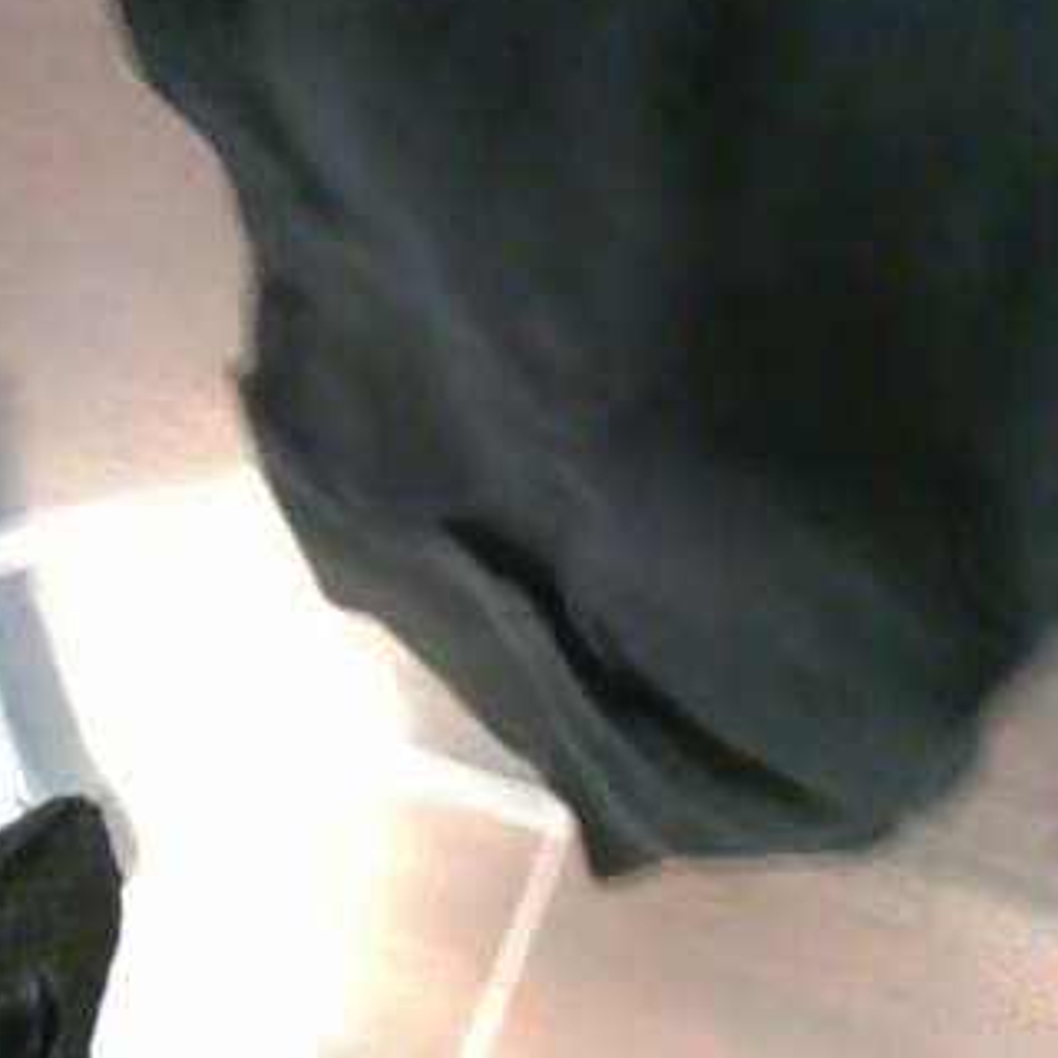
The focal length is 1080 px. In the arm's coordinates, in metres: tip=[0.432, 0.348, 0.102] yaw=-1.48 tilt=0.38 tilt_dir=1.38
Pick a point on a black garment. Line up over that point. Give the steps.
Black garment: at (824, 200)
Where the gripper would land: (743, 518)
Offset right in the image ≈ 0.008 m
Offset up in the image ≈ 0.050 m
Image right, in the arm's axes = (cos(yaw), sin(yaw)) = (cos(-1.48), sin(-1.48)) = (0.091, -0.996)
Image up, in the arm's axes = (-sin(yaw), cos(yaw)) = (0.996, 0.091)
Move = offset right · image right + offset up · image up = 0.008 · (0.091, -0.996) + 0.050 · (0.996, 0.091) = (0.051, -0.003) m
Target = tip + move = (0.432, 0.348) + (0.051, -0.003) = (0.483, 0.345) m
Distance to move = √(0.051² + (-0.003)²) = 0.051 m
Already lined up (within 0.02 m)? 0.051 ≥ 0.02, so no
